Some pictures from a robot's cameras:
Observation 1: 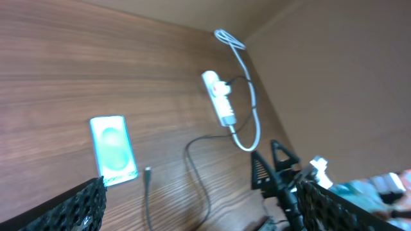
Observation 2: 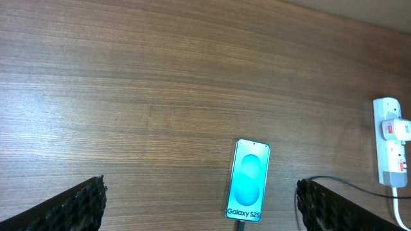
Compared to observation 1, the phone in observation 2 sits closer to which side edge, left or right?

right

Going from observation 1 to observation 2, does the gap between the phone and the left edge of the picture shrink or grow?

grow

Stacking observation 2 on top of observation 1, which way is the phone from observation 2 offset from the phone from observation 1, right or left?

right

